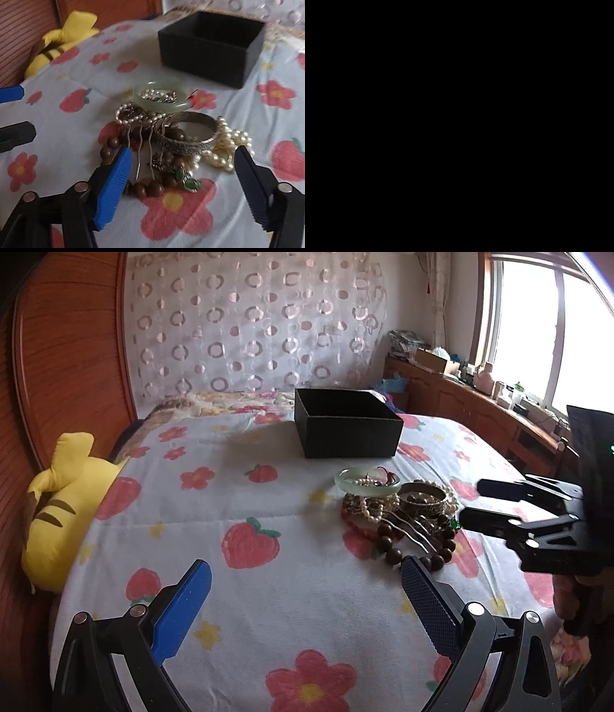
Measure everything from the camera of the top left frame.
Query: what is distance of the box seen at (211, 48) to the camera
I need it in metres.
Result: approx. 0.205 m
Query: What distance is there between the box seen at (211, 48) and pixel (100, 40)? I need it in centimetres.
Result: approx. 30.1 cm
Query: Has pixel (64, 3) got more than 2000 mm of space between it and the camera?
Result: no
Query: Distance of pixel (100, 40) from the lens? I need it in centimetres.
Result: approx. 40.9 cm
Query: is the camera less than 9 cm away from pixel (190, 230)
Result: no
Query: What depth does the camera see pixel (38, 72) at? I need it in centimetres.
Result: approx. 35.9 cm
